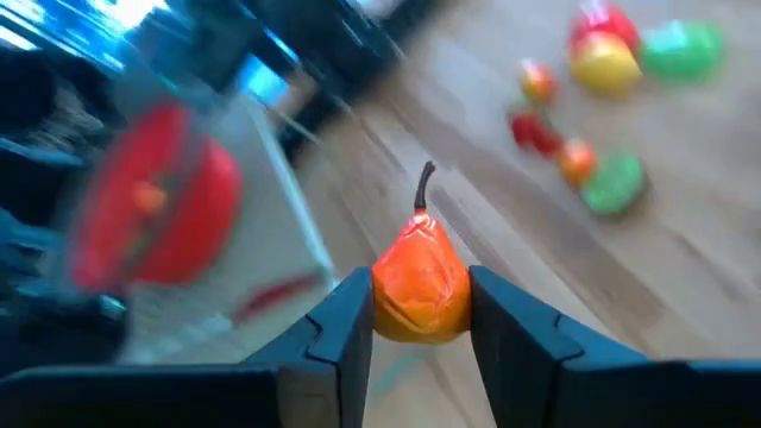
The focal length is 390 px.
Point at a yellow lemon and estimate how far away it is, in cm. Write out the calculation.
Location: (603, 63)
Edges: (577, 45), (633, 85)
Apparent size = √((633 − 577)² + (85 − 45)²) = 69 px
Actual size ≈ 6.3 cm
Depth = focal length × actual size / apparent size = 390 × 6.3 / 69 = 35.6 cm
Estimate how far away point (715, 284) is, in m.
0.267
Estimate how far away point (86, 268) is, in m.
0.348
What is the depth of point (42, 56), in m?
1.214
